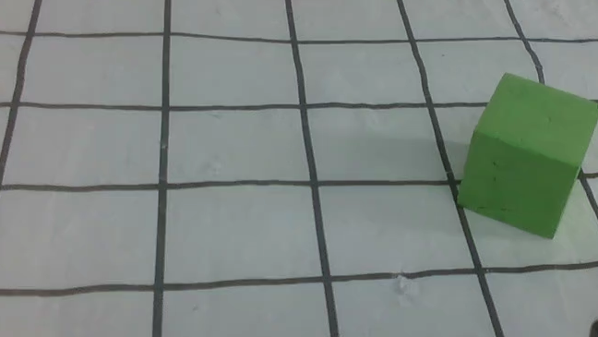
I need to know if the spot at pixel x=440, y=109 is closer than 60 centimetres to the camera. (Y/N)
Y

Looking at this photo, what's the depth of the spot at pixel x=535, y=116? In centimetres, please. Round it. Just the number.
26

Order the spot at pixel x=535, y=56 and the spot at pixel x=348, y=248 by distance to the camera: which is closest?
spot at pixel x=348, y=248

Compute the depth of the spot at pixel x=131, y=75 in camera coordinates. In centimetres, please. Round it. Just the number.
32

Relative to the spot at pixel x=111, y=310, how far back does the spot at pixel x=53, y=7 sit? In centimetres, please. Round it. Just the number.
10

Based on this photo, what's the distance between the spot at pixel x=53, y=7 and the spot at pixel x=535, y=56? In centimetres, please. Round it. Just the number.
20

